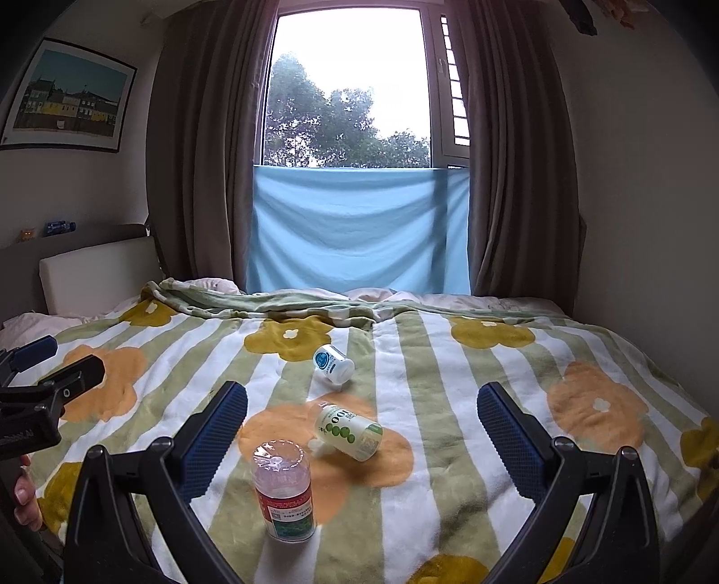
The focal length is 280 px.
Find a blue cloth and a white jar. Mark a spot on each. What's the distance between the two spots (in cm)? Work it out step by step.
Blue cloth: pixel (338, 230), depth ≈ 125.6 cm
White jar: pixel (330, 360), depth ≈ 56.5 cm
Difference across the image ≈ 46.8 cm
Depth difference = 125.6 − 56.5 = 69.1 cm
Total distance = √(difference across the image² + depth difference²) = √(46.8² + 69.1²) = 83.5 cm
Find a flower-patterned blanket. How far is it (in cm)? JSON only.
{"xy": [432, 506], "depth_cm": 27.0}
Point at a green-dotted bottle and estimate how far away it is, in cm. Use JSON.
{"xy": [355, 435], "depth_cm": 34.7}
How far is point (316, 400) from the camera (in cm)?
51.4
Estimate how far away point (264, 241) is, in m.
1.279
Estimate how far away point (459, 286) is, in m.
1.322
